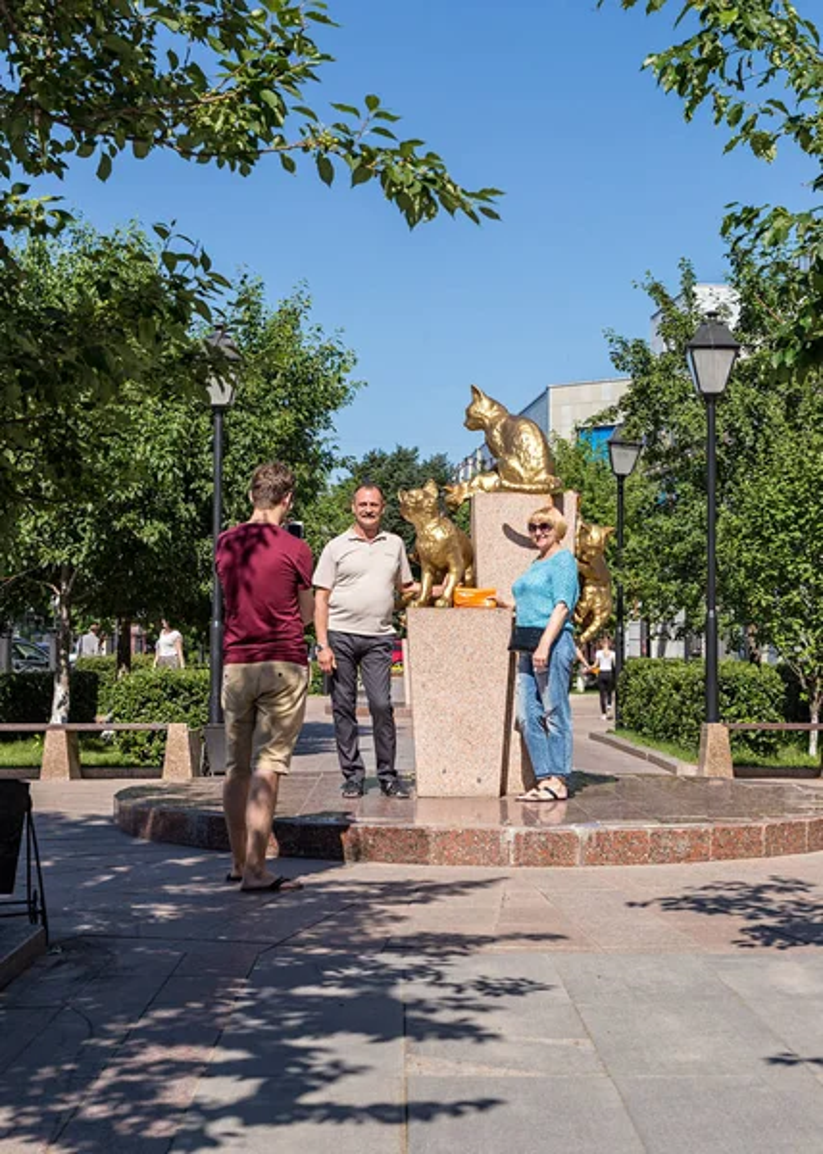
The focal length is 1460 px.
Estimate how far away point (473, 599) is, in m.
10.016
